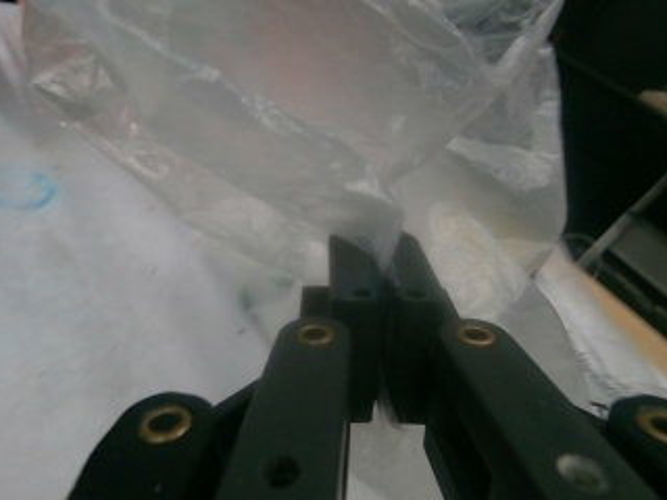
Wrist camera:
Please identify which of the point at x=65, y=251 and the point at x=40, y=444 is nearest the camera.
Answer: the point at x=40, y=444
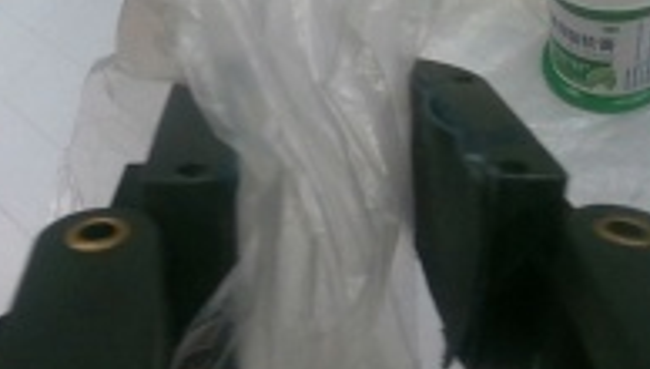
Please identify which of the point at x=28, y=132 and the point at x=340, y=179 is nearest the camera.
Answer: the point at x=340, y=179
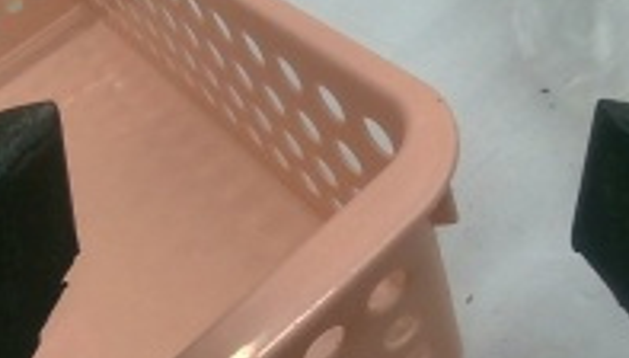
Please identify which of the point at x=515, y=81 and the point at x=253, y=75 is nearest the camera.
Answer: the point at x=253, y=75
